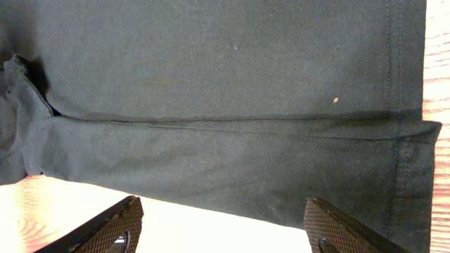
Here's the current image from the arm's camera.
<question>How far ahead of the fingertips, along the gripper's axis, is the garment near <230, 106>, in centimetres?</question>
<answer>11.6 centimetres</answer>
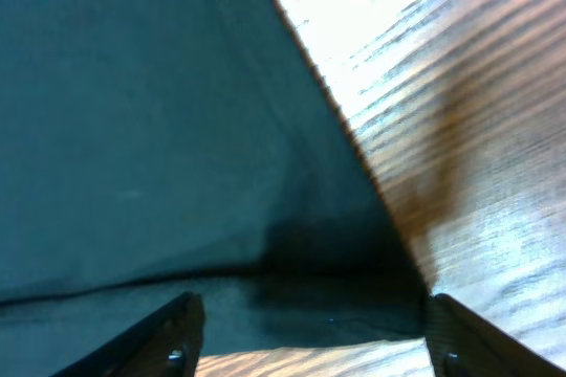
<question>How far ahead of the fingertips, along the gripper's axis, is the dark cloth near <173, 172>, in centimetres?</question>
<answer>5.0 centimetres</answer>
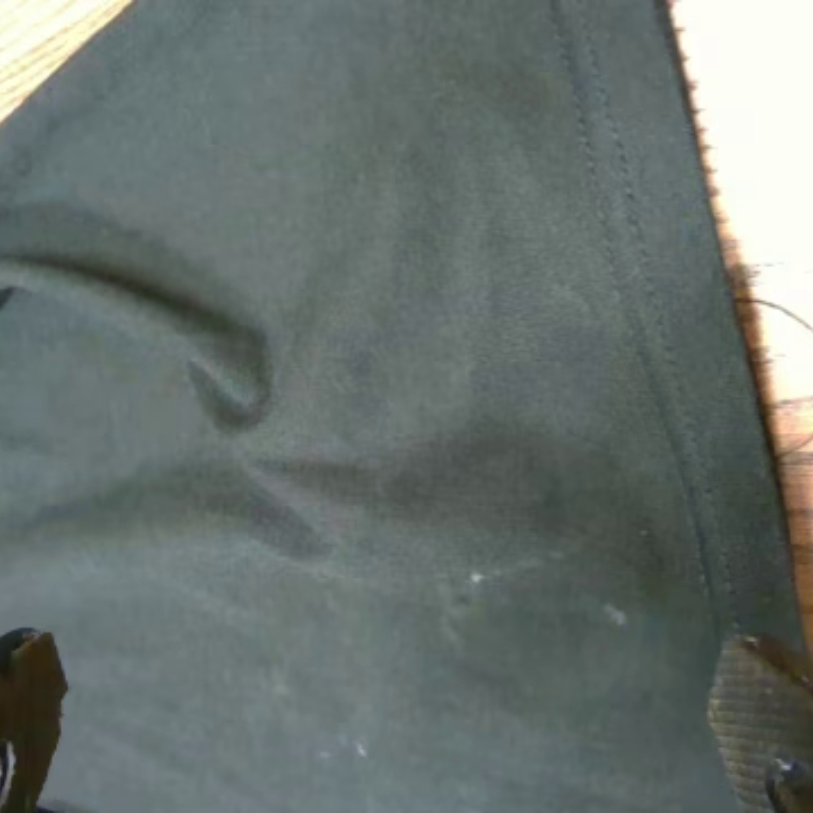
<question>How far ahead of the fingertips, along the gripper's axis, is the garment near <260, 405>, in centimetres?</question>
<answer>11.5 centimetres</answer>
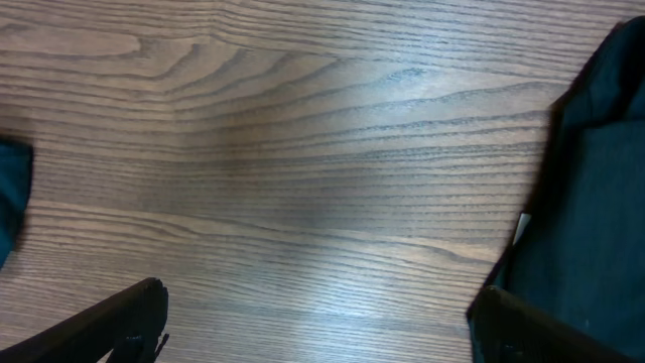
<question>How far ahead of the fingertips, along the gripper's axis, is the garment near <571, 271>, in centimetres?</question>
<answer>11.2 centimetres</answer>
